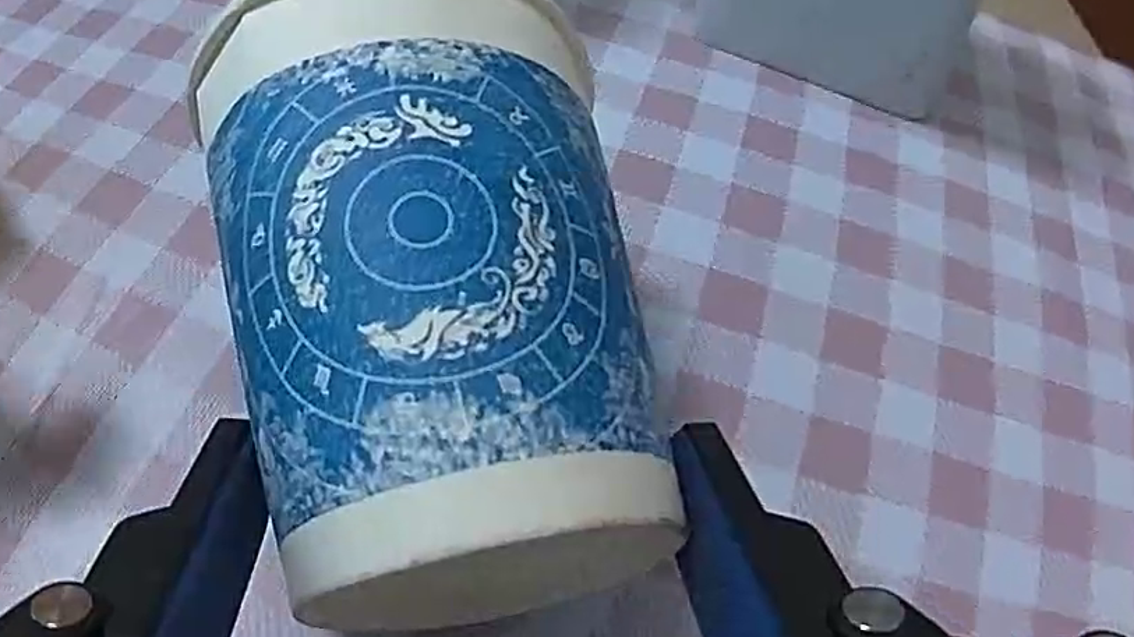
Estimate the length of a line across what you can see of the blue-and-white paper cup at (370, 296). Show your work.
Real size: about 5.2 cm
Edges: (232, 326), (625, 243)
Apparent size = sqrt((625 - 232)^2 + (326 - 243)^2) = 402 px
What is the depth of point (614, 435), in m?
0.09
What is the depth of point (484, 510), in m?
0.09
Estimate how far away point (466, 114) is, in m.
0.11
